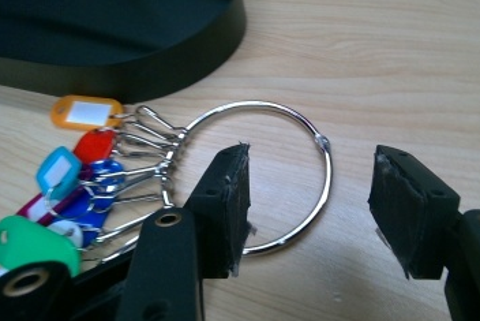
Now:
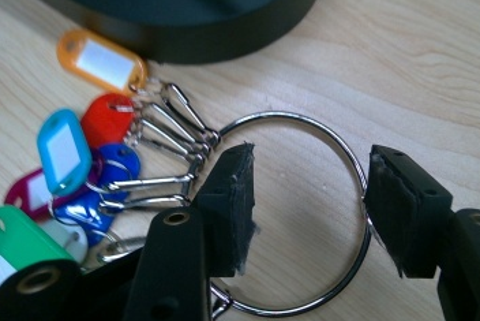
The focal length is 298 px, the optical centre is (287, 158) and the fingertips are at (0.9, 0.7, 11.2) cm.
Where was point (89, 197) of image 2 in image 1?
[80, 203]
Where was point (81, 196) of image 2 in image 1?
[74, 201]
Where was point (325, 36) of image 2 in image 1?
[257, 54]
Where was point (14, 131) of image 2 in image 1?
[16, 180]
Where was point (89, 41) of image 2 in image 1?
[75, 102]
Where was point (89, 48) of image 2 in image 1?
[75, 107]
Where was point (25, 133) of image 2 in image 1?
[25, 178]
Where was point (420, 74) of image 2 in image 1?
[336, 55]
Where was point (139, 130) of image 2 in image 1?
[121, 146]
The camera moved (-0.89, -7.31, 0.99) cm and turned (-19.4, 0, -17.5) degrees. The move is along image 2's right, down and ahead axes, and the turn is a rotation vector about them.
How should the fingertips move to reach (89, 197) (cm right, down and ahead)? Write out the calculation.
In image 1: (80, 203)
Lens distortion: small
With the camera's turn undone = (80, 203) rotated by (19.4, 0, 17.5) degrees = (83, 35)
Parallax in y = 35 − 197 = -162 px
Pixels from centre = 35 − 158 = -123 px
Depth = (focal length × move down − pixels from centre × move ahead) / parallax = (298 × (-7.31) − (-123) × 0.99) / (-162) = (-2178.38 − (-121.77)) / (-162) = -2056.61 / (-162) = 12.7 cm
Right of the camera = (x − centre x) × depth / focal length = (89 − 287) × 12.7 / 298 = -8.4 cm
Down from the camera = (y − centre y) × depth / focal length = (197 − 158) × 12.7 / 298 = 1.7 cm
Offset = (right, down, depth) − fingertips = (-8.4, 1.7, 12.7) − (0.9, 0.7, 11.2) = (-9.3, 1.0, 1.5) cm
Would the fingertips close on that exact spot? no
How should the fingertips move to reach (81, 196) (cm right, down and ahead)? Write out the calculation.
In image 1: (74, 201)
Lens distortion: small
With the camera's turn undone = (74, 201) rotated by (19.4, 0, 17.5) degrees = (77, 31)
Parallax in y = 31 − 196 = -165 px
Pixels from centre = 31 − 158 = -127 px
Depth = (focal length × move down − pixels from centre × move ahead) / parallax = (298 × (-7.31) − (-127) × 0.99) / (-165) = (-2178.38 − (-125.73)) / (-165) = -2052.65 / (-165) = 12.4 cm
Right of the camera = (x − centre x) × depth / focal length = (81 − 287) × 12.4 / 298 = -8.6 cm
Down from the camera = (y − centre y) × depth / focal length = (196 − 158) × 12.4 / 298 = 1.6 cm
Offset = (right, down, depth) − fingertips = (-8.6, 1.6, 12.4) − (0.9, 0.7, 11.2) = (-9.5, 0.9, 1.2) cm
Would the fingertips close on that exact spot? no
